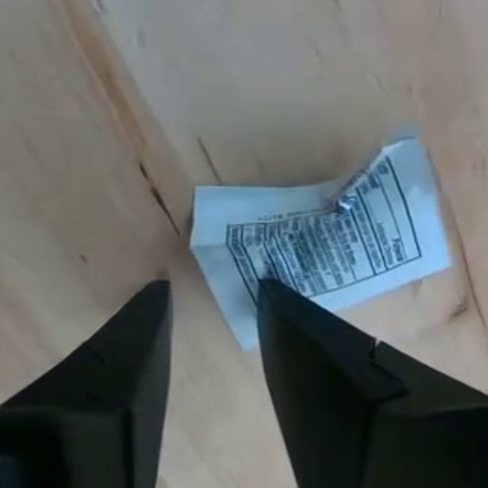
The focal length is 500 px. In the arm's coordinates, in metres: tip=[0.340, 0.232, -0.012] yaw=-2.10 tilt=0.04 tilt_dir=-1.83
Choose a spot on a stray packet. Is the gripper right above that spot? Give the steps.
Stray packet: pixel (325, 240)
Going straight down, the gripper lands at: (224, 304)
Error right in the picture ≈ 0.018 m
Error up in the picture ≈ 0.020 m
Picture right, in the arm's axes = (cos(yaw), sin(yaw)) = (cos(-2.10), sin(-2.10)) = (-0.505, -0.863)
Picture up, in the arm's axes = (-sin(yaw), cos(yaw)) = (0.863, -0.505)
Move = error right × picture right + error up × picture up = 0.018 × (-0.505, -0.863) + 0.020 × (0.863, -0.505) = (0.008, -0.026) m
New position = tip + move = (0.340, 0.232) + (0.008, -0.026) = (0.348, 0.206) m
Length of the move = √(0.008² + (-0.026)²) = 0.027 m
Lined up (within 0.02 m)? 0.027 ≥ 0.02, so no
